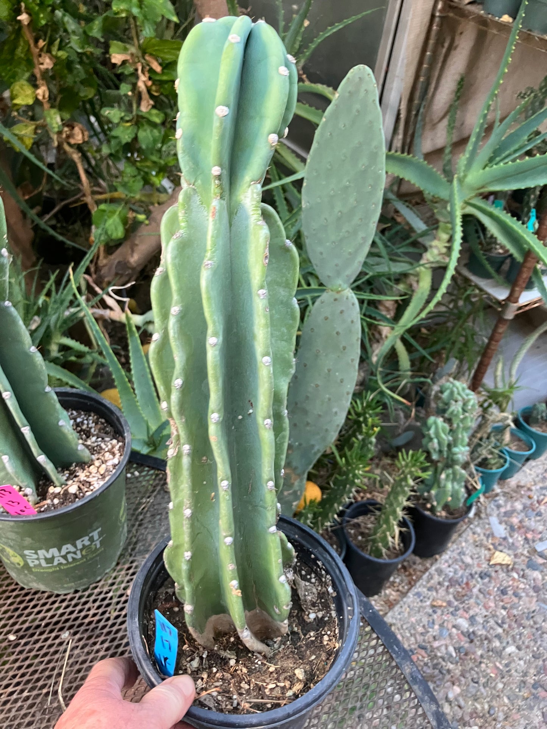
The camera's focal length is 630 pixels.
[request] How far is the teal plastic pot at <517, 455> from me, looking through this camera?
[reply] 133.7 centimeters
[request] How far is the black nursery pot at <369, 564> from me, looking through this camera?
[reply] 105.7 centimeters
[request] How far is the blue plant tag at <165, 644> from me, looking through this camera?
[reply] 55.6 centimeters
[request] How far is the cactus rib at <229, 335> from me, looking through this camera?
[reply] 49.7 centimeters
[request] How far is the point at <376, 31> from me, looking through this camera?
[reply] 100.3 centimeters
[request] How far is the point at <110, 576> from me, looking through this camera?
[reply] 74.0 centimeters
